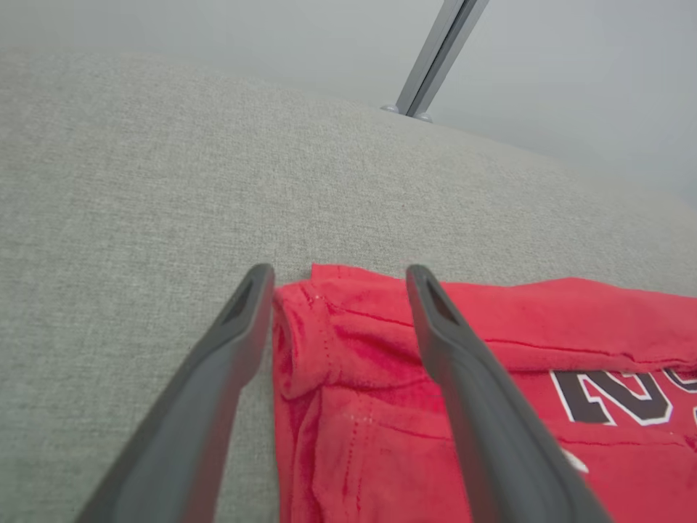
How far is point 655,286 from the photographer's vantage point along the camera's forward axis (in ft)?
0.90

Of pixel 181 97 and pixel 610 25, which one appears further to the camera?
pixel 610 25

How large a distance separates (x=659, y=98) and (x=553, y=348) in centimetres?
79.0

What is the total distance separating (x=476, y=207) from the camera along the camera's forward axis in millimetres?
259

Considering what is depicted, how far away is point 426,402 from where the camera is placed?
0.15m

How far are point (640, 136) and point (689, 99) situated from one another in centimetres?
10.3

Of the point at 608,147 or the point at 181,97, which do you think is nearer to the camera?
the point at 181,97

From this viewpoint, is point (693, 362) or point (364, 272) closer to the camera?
point (364, 272)

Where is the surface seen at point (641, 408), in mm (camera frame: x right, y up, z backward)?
(158, -79, -186)

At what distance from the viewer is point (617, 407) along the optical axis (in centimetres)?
18.1

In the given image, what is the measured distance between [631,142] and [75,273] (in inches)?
38.45

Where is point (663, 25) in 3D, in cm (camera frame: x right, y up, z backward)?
(53.1, 39.7, -54.9)

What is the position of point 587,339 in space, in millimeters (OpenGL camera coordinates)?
(126, -41, -185)

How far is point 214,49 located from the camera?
20.75 inches

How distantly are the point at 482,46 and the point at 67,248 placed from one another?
2.098ft

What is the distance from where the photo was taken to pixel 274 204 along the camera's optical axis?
0.643ft

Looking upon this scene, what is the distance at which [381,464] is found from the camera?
12.1cm

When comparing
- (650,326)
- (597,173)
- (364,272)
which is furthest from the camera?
(597,173)

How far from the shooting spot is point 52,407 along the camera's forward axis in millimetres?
113

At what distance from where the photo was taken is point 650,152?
2.512ft

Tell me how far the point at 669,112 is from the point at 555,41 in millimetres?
342

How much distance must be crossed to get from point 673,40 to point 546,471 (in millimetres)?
852

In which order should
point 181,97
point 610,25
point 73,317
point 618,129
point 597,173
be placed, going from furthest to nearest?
point 618,129, point 610,25, point 597,173, point 181,97, point 73,317
